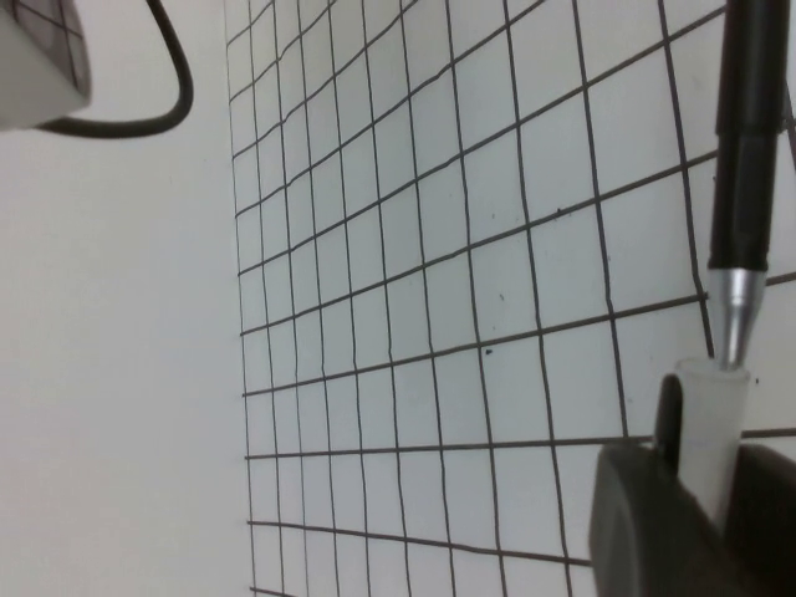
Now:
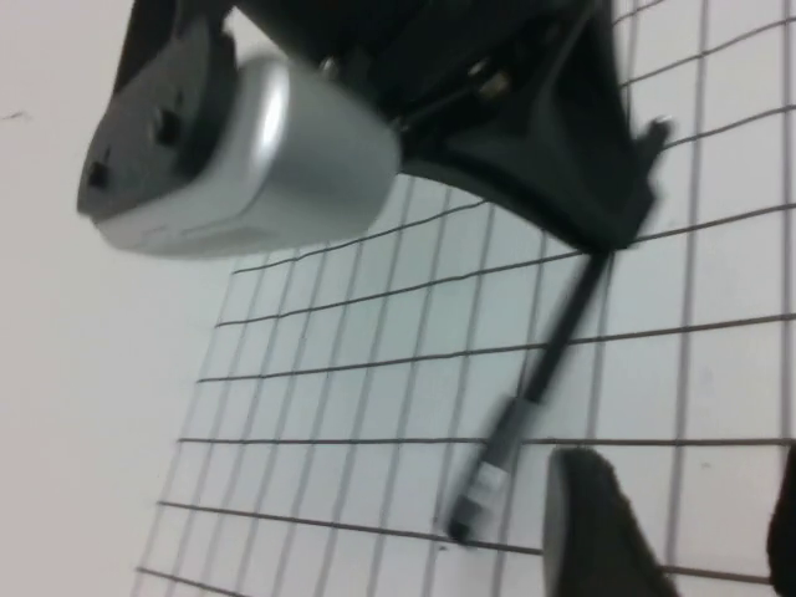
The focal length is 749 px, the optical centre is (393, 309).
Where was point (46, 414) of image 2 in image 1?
[119, 373]
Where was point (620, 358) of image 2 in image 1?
[612, 123]
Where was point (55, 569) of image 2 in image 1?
[184, 501]
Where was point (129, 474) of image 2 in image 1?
[217, 400]
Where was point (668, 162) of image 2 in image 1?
out of view
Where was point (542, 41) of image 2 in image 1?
out of view
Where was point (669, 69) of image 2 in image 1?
out of view
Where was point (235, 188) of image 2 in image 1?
moved
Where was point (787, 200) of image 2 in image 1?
out of view
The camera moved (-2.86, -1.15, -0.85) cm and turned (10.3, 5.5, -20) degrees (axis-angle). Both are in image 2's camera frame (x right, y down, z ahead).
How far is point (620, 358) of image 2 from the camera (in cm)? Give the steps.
Same point in image 1: (612, 123)
Lens distortion: small
With the camera's turn undone = (612, 123) rotated by (-10.3, -5.5, 20) degrees = (559, 331)
Disparity in x = 559 − 620 = -61 px
Pixels from centre = 559 − 393 = 166 px
Depth = (focal length × move right − pixels from centre × move ahead) ÷ disparity = (749 × (-2.86) − 166 × (-0.85)) ÷ (-61) = (-2142.14 − (-141.1)) ÷ (-61) = -2001.04 ÷ (-61) = 32.8 cm
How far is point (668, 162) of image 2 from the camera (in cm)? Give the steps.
Same point in image 1: out of view, so can't triangulate
Depth ≈ 34.8 cm
